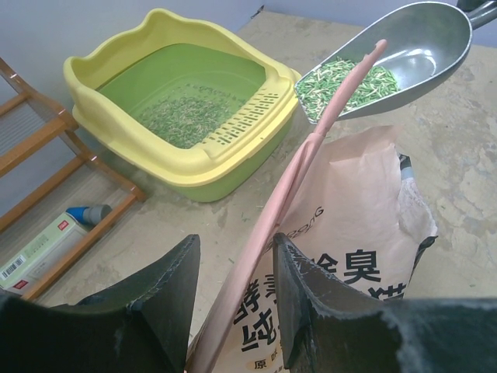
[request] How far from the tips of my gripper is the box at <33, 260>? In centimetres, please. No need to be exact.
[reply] 37 cm.
